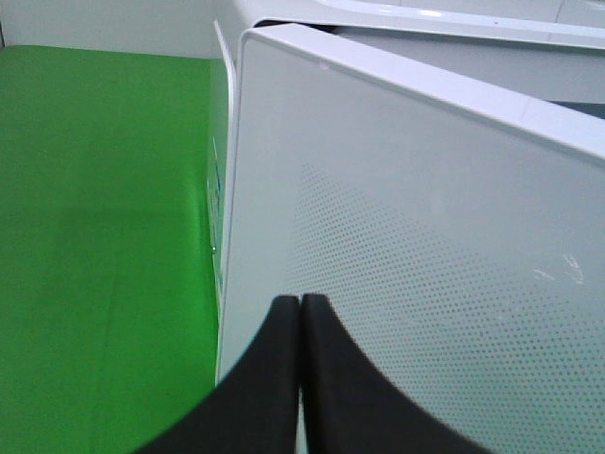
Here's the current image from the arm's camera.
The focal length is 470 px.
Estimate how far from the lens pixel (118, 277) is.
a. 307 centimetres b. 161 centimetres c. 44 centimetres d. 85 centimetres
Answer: c
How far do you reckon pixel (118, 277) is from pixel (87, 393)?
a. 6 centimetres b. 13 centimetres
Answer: b
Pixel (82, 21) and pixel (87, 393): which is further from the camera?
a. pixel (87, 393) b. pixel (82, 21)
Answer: b
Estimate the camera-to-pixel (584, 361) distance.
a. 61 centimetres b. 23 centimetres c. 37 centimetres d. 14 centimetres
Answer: d
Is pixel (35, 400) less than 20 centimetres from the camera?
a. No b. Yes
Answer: a
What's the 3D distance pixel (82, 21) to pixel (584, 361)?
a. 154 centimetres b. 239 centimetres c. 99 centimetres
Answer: c
